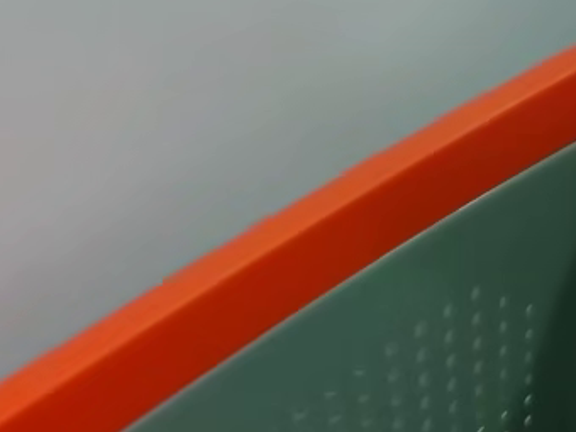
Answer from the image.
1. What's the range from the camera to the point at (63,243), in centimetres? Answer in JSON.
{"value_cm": 25}
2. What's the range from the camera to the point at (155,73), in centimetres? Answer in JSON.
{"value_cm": 24}
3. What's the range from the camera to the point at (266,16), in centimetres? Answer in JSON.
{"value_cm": 26}
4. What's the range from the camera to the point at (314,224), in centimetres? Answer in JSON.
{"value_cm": 22}
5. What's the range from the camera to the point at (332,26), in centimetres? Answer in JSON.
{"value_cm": 27}
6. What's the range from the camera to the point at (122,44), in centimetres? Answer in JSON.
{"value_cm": 23}
